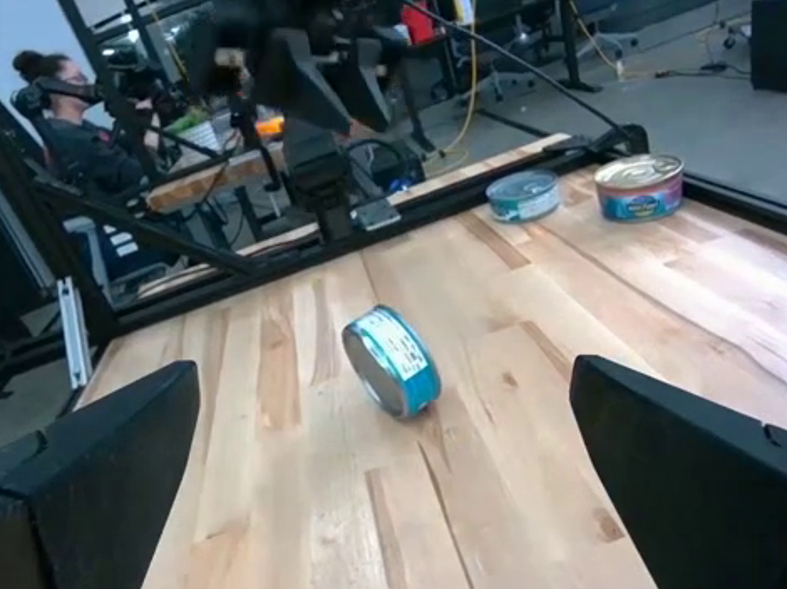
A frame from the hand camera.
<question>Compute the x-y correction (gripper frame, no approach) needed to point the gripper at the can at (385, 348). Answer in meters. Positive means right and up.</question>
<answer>0.02, -0.11</answer>
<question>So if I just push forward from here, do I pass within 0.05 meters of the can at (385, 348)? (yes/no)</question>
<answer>No</answer>
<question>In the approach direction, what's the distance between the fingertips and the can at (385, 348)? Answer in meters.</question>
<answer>0.25</answer>
